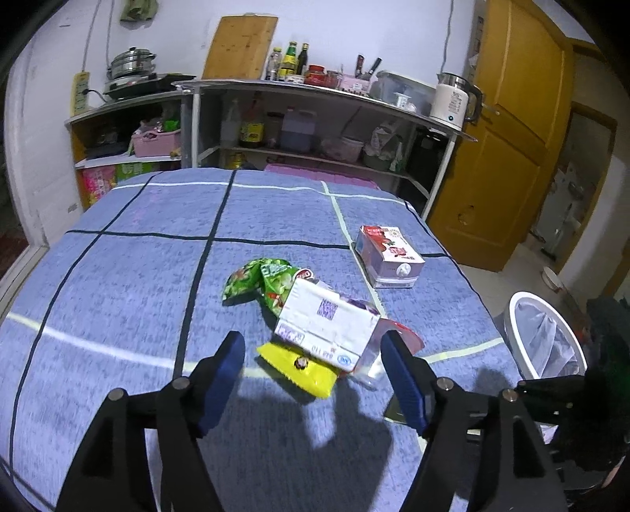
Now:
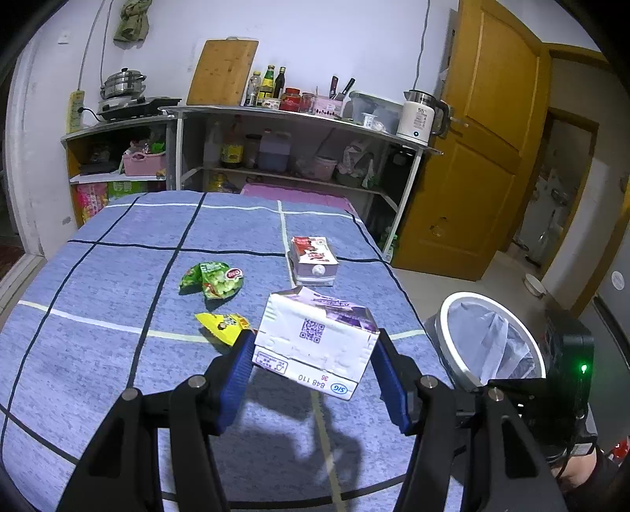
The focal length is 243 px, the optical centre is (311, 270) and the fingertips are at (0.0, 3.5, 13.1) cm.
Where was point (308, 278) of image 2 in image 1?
[389, 279]
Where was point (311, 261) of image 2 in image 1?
[396, 259]
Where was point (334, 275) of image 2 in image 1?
[417, 275]
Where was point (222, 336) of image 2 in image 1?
[302, 379]
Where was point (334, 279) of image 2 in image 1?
[415, 279]
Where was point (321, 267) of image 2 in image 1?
[408, 266]
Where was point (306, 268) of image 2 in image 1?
[390, 267]
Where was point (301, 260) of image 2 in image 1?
[384, 258]
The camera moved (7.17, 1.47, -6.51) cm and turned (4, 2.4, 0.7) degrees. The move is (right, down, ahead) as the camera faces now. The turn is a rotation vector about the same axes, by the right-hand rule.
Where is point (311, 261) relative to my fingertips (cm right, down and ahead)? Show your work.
Same point in image 1: (396, 259)
Lens distortion: small
With the camera's turn undone = (396, 259) rotated by (-4, -2.4, -0.7) degrees = (385, 275)
Parallax in x = 385 - 311 = 74 px
Pixels from centre = 385 - 311 = 74 px
Depth = (focal length * move right - pixels from centre * move ahead) / parallax = (243 * 7.17 - 74 * (-6.51)) / 74 = (1742.31 - (-481.74)) / 74 = 2224.05 / 74 = 30.1 cm
Right of the camera = (x - centre x) * depth / focal length = (311 - 311) * 30.1 / 243 = 0.0 cm
Down from the camera = (y - centre y) * depth / focal length = (261 - 270) * 30.1 / 243 = -1.1 cm
Offset = (right, down, depth) - fingertips = (0.0, -1.1, 30.1) - (0.0, 3.5, 13.1) = (0.0, -4.6, 17.0) cm
Is that point where the fingertips would close? no
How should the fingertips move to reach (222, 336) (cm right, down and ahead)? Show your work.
Same point in image 1: (302, 379)
Lens distortion: too large to triangulate
Depth by eye: about 18.8 cm
Right of the camera: about -7.4 cm
Down from the camera: about 5.5 cm
Offset = (right, down, depth) - fingertips = (-7.4, 5.5, 18.8) - (0.0, 3.5, 13.1) = (-7.4, 2.0, 5.7) cm
Is that point where the fingertips would close? no
